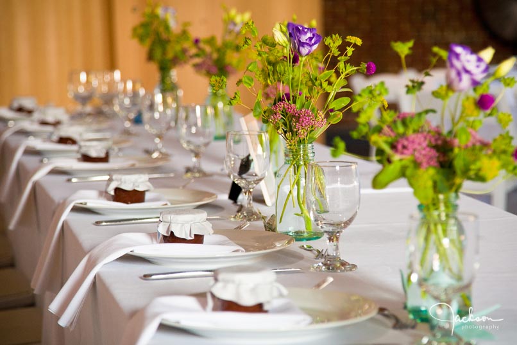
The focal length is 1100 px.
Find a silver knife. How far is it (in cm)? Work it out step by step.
Position in the image: (200, 274)
Opposite edges: (140, 277), (300, 270)
Size in the image = √((300 - 140)² + (277 - 270)²) = 160 px
Physical size ≈ 22.8 cm
Distance from the camera = focal length × physical size / size in the image = 1100 × 22.8 / 160 = 156.8 cm
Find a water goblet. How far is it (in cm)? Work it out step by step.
Position in the image: (443, 267)
Opposite edges: (440, 344), (444, 213)
Size in the image = √((444 - 440)² + (344 - 213)²) = 131 px
Physical size ≈ 15.7 cm
Distance from the camera = focal length × physical size / size in the image = 1100 × 15.7 / 131 = 131.8 cm
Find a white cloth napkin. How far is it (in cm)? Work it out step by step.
Position in the image: (56, 232)
Opposite edges: (31, 285), (104, 193)
Size in the image = √((104 - 31)² + (285 - 193)²) = 117 px
Physical size ≈ 21.5 cm
Distance from the camera = focal length × physical size / size in the image = 1100 × 21.5 / 117 = 202.1 cm
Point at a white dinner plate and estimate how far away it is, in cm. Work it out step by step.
Position in the image: (310, 303)
Opposite edges: (161, 322), (377, 305)
Size in the image = √((377 - 161)² + (322 - 305)²) = 217 px
Physical size ≈ 26.8 cm
Distance from the camera = focal length × physical size / size in the image = 1100 × 26.8 / 217 = 135.9 cm
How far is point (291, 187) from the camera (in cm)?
184.0
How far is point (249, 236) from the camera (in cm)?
177.4
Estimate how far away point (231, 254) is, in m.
1.605
